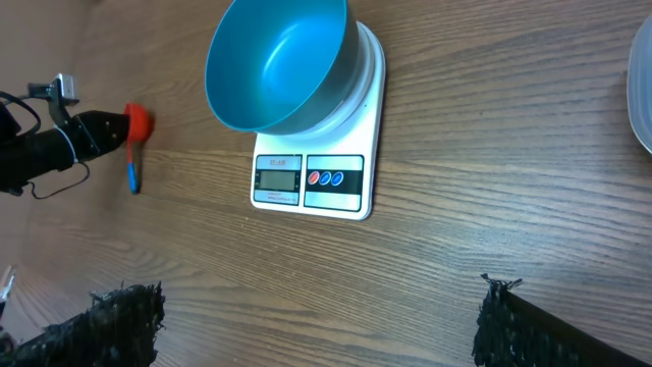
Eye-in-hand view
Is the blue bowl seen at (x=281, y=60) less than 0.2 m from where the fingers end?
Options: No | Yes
No
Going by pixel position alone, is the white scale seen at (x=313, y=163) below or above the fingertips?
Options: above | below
above
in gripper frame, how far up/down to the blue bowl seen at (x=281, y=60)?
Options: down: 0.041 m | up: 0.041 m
up: 0.041 m
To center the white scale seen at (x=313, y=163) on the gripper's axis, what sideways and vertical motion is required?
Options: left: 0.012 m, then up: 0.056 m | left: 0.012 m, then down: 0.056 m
left: 0.012 m, then down: 0.056 m
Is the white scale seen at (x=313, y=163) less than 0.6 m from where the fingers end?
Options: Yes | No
Yes
